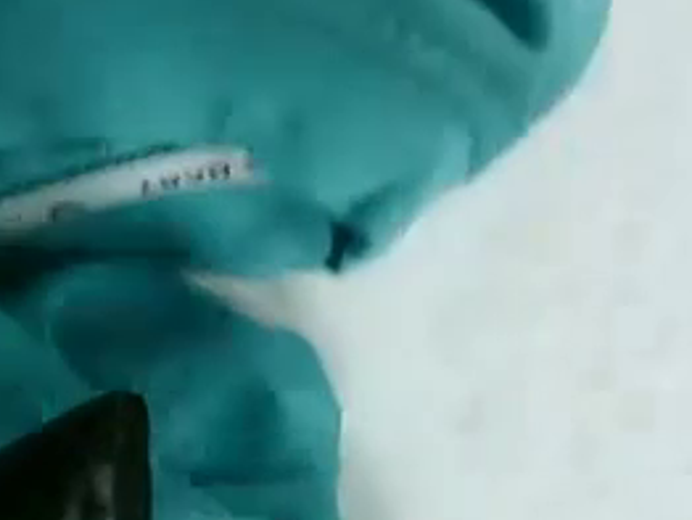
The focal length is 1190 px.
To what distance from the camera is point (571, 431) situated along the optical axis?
0.19m

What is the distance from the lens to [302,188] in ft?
0.51

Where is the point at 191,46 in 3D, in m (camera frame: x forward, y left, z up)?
(0.138, 0.018, 0.025)

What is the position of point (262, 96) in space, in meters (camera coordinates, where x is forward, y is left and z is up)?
(0.142, 0.010, 0.020)

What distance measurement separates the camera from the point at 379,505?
0.636 feet

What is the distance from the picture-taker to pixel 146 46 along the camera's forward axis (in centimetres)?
13.8

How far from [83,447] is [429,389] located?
0.08 meters

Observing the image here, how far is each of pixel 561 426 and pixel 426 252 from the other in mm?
37

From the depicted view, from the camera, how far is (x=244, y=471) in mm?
172

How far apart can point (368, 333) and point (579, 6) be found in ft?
0.19

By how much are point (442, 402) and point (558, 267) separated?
2.8cm

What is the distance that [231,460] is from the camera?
171 mm

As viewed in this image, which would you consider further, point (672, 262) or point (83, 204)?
point (672, 262)

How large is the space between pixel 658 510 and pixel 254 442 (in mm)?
71

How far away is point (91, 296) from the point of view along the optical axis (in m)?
0.16

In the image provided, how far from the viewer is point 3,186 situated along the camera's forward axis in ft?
0.49

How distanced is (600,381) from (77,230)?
0.09m

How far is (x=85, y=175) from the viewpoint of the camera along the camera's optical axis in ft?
0.49

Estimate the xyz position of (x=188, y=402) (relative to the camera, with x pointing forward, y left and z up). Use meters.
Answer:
(0.167, 0.022, -0.020)

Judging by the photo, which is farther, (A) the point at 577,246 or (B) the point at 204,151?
(A) the point at 577,246
